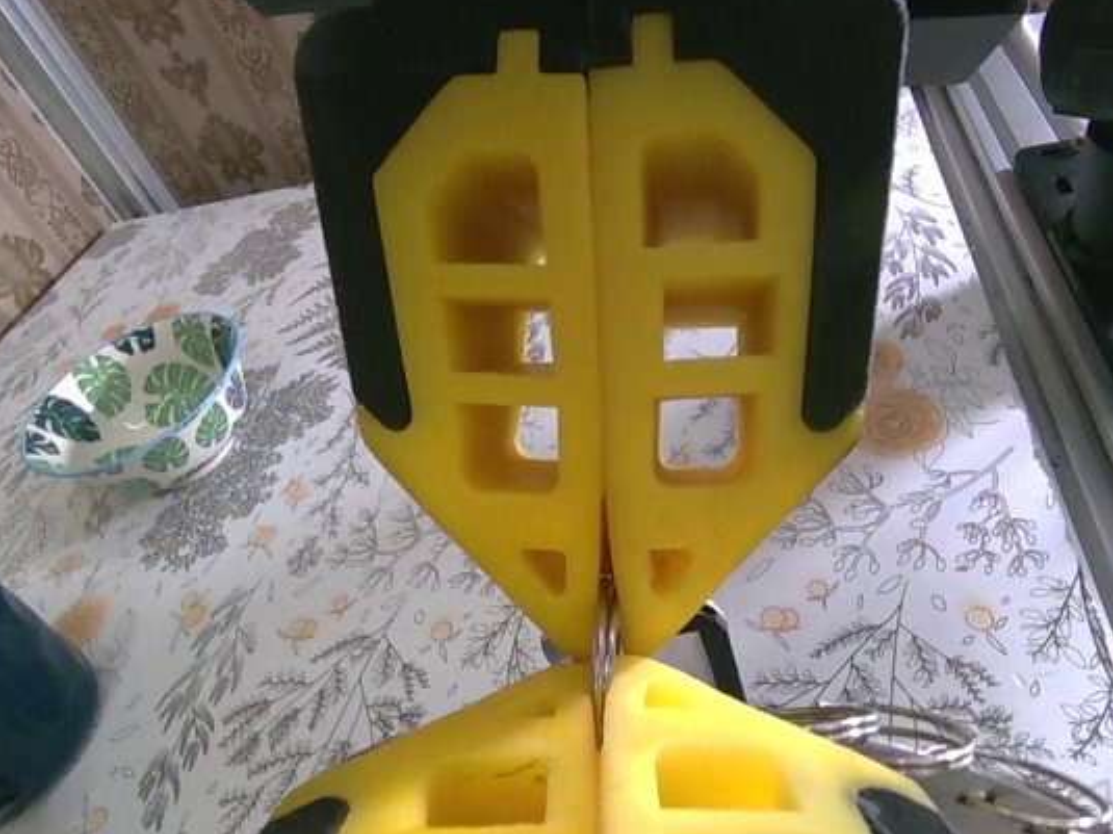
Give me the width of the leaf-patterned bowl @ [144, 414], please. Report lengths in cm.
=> approx. 11.4cm
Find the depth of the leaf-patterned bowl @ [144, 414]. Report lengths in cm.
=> approx. 47.3cm
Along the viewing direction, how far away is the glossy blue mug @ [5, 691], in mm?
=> approx. 302mm
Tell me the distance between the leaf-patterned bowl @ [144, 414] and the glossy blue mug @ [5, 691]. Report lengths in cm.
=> approx. 20.3cm
